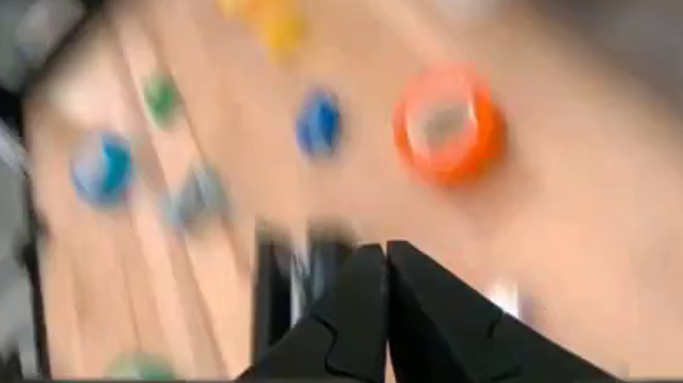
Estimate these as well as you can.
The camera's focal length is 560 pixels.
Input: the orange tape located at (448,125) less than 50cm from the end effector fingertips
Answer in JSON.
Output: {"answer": true}
